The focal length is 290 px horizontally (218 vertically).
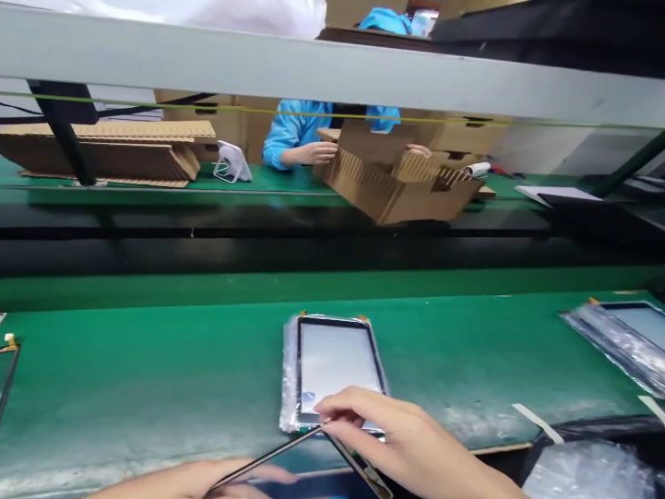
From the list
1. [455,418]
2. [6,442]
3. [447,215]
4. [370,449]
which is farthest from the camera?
[447,215]

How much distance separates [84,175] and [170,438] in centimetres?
98.3

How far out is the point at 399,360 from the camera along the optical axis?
1.660 feet

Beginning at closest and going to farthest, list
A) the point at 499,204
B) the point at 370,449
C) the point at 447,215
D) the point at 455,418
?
1. the point at 370,449
2. the point at 455,418
3. the point at 447,215
4. the point at 499,204

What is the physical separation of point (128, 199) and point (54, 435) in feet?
3.017

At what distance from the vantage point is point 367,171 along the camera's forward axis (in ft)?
3.251

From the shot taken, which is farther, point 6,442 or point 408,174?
point 408,174

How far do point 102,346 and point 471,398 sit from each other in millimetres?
588

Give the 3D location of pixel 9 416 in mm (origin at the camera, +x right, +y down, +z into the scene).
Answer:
(-401, 274, 255)

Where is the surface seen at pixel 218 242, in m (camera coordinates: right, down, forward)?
(-0.525, -0.044, 1.297)

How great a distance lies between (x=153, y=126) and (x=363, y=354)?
1076 millimetres

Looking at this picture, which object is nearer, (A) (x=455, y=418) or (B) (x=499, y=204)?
(A) (x=455, y=418)

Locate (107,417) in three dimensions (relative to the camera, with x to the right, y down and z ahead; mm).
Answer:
(-286, 286, 290)

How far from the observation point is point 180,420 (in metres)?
0.311

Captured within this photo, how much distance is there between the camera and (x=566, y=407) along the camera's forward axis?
20.01 inches

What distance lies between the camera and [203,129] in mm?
1003

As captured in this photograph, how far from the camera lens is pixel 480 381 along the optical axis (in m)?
0.511

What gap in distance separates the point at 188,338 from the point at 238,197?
0.851 m

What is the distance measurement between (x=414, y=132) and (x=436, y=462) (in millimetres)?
1522

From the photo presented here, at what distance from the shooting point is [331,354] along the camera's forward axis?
1.379ft

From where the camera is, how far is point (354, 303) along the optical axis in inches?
23.80

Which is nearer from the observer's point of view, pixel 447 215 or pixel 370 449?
pixel 370 449

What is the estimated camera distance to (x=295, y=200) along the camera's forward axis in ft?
3.913
